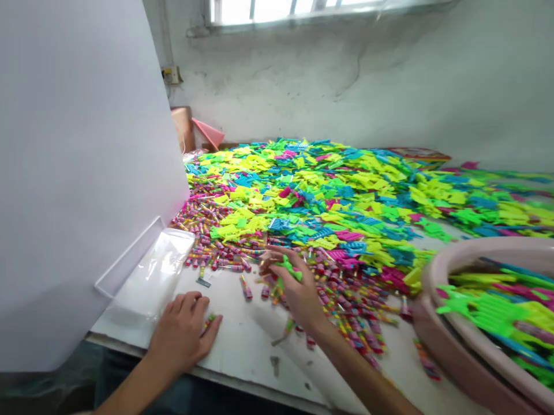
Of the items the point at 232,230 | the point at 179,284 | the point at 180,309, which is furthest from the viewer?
the point at 232,230

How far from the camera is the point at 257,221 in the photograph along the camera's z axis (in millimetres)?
540

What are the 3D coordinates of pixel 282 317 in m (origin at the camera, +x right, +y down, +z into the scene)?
(0.005, 0.271, 0.365)

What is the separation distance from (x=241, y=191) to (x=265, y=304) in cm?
44.3

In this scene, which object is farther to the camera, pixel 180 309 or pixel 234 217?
pixel 234 217

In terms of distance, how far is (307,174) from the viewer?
32.09 inches

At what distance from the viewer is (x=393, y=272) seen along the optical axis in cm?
51.4

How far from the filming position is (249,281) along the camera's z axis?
404 mm

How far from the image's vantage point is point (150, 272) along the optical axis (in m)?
0.326

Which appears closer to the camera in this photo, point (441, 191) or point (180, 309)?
point (180, 309)

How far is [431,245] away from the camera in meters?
0.681

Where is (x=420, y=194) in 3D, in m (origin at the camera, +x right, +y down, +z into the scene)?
(0.447, -0.059, 0.827)

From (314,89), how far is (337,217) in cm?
83.6

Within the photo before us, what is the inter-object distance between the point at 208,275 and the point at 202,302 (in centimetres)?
10.2

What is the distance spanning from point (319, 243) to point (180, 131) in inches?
33.69

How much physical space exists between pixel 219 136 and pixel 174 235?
2.645 ft

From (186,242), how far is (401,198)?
29.83 inches

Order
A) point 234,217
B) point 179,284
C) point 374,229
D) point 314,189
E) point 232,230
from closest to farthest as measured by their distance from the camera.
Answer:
1. point 179,284
2. point 232,230
3. point 234,217
4. point 374,229
5. point 314,189

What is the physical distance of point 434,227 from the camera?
0.750m

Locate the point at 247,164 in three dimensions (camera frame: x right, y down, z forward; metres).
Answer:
(-0.133, -0.266, 0.846)

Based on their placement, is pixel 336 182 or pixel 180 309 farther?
pixel 336 182

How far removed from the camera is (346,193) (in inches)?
30.91

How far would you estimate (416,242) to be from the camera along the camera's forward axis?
68.8 centimetres
